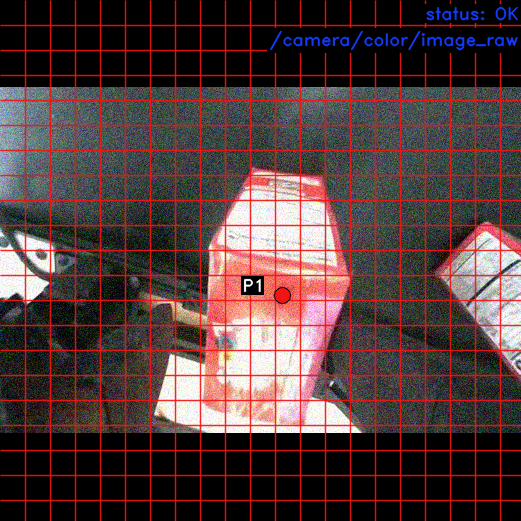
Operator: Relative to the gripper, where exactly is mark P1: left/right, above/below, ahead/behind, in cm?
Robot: Right 0.6 cm, up 1.8 cm, back 1.9 cm
